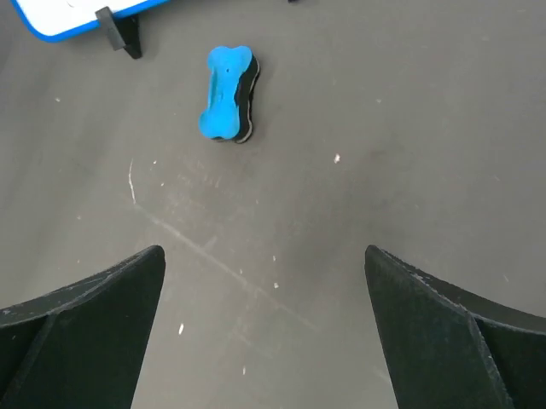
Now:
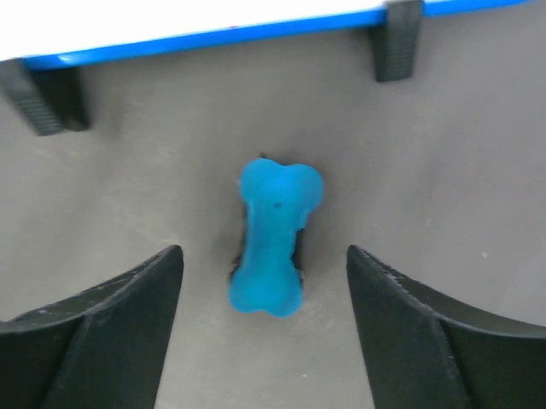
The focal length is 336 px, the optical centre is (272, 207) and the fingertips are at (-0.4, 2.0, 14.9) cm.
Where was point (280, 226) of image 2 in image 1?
[229, 82]
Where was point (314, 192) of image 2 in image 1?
[247, 60]
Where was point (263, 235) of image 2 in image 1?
[219, 88]
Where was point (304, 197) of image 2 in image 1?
[242, 63]
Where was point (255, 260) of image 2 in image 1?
[215, 103]
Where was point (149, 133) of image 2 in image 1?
[171, 55]
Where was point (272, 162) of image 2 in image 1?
[225, 48]
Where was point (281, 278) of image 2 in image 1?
[229, 112]
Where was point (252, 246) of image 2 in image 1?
[213, 94]
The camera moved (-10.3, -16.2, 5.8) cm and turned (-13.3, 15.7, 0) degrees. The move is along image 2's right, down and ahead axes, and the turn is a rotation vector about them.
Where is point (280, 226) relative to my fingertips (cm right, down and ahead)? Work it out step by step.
Match in image 1: (229, 82)
Lens distortion: small
With the camera's turn undone = (229, 82) rotated by (13.3, -15.7, 0) degrees = (116, -34)
Disparity in y = -34 - 226 = -260 px
Pixels from centre = -34 - 207 = -241 px
Depth = (focal length * move down - pixels from centre * move ahead) / disparity = (336 * (-16.2) - (-241) * 5.8) / (-260) = (-5443.2 - (-1397.8)) / (-260) = -4045.4 / (-260) = 15.6 cm
Right of the camera = (x - centre x) * depth / focal length = (280 - 272) * 15.6 / 336 = 0.4 cm
Down from the camera = (y - centre y) * depth / focal length = (226 - 207) * 15.6 / 336 = 0.9 cm
Offset = (right, down, depth) - fingertips = (0.4, 0.9, 15.6) - (-0.4, 2.0, 14.9) = (0.8, -1.1, 0.7) cm
Would the fingertips close on that exact spot? maybe
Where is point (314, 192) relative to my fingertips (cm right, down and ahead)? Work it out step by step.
Match in image 1: (247, 60)
Lens distortion: small
With the camera's turn undone = (247, 60) rotated by (13.3, -15.7, 0) degrees = (138, -61)
Disparity in y = -61 - 192 = -253 px
Pixels from centre = -61 - 207 = -268 px
Depth = (focal length * move down - pixels from centre * move ahead) / disparity = (336 * (-16.2) - (-268) * 5.8) / (-253) = (-5443.2 - (-1554.4)) / (-253) = -3888.8 / (-253) = 15.4 cm
Right of the camera = (x - centre x) * depth / focal length = (314 - 272) * 15.4 / 336 = 1.9 cm
Down from the camera = (y - centre y) * depth / focal length = (192 - 207) * 15.4 / 336 = -0.7 cm
Offset = (right, down, depth) - fingertips = (1.9, -0.7, 15.4) - (-0.4, 2.0, 14.9) = (2.3, -2.7, 0.5) cm
Would the fingertips close on that exact spot? no
